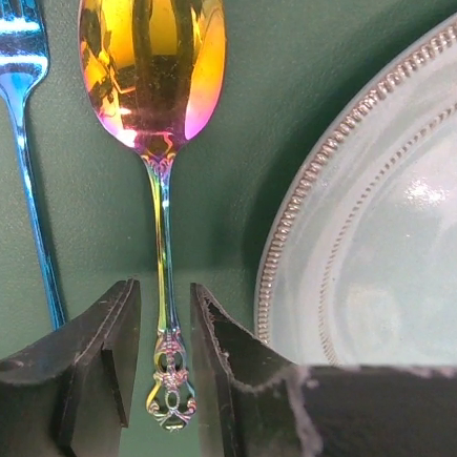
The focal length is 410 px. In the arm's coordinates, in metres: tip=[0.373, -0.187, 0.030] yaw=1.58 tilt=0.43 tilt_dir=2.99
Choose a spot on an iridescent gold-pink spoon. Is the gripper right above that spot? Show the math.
Iridescent gold-pink spoon: at (150, 82)
Where the gripper would land: (163, 269)
Error right in the image ≈ -0.002 m
Error up in the image ≈ 0.070 m
Image right, in the arm's axes = (cos(yaw), sin(yaw)) = (cos(1.58), sin(1.58)) = (-0.009, 1.000)
Image up, in the arm's axes = (-sin(yaw), cos(yaw)) = (-1.000, -0.009)
Move = error right × image right + error up × image up = -0.002 × (-0.009, 1.000) + 0.070 × (-1.000, -0.009) = (-0.070, -0.003) m
New position = tip + move = (0.373, -0.187) + (-0.070, -0.003) = (0.303, -0.190) m
Length of the move = √((-0.070)² + (-0.003)²) = 0.070 m
Lined up (within 0.02 m)? 0.070 ≥ 0.02, so no
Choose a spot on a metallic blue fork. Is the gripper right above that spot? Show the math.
Metallic blue fork: at (6, 35)
Where the gripper would land: (163, 269)
Error right in the image ≈ -0.045 m
Error up in the image ≈ 0.082 m
Image right, in the arm's axes = (cos(yaw), sin(yaw)) = (cos(1.58), sin(1.58)) = (-0.009, 1.000)
Image up, in the arm's axes = (-sin(yaw), cos(yaw)) = (-1.000, -0.009)
Move = error right × image right + error up × image up = -0.045 × (-0.009, 1.000) + 0.082 × (-1.000, -0.009) = (-0.082, -0.046) m
New position = tip + move = (0.373, -0.187) + (-0.082, -0.046) = (0.291, -0.233) m
Length of the move = √((-0.082)² + (-0.046)²) = 0.094 m
Lined up (within 0.02 m)? 0.094 ≥ 0.02, so no
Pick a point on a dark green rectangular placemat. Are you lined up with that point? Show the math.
Dark green rectangular placemat: at (256, 92)
Where the gripper would land: (163, 269)
Error right in the image ≈ 0.033 m
Error up in the image ≈ 0.065 m
Image right, in the arm's axes = (cos(yaw), sin(yaw)) = (cos(1.58), sin(1.58)) = (-0.009, 1.000)
Image up, in the arm's axes = (-sin(yaw), cos(yaw)) = (-1.000, -0.009)
Move = error right × image right + error up × image up = 0.033 × (-0.009, 1.000) + 0.065 × (-1.000, -0.009) = (-0.065, 0.032) m
New position = tip + move = (0.373, -0.187) + (-0.065, 0.032) = (0.308, -0.155) m
Length of the move = √((-0.065)² + 0.032²) = 0.072 m
Lined up (within 0.02 m)? 0.072 ≥ 0.02, so no
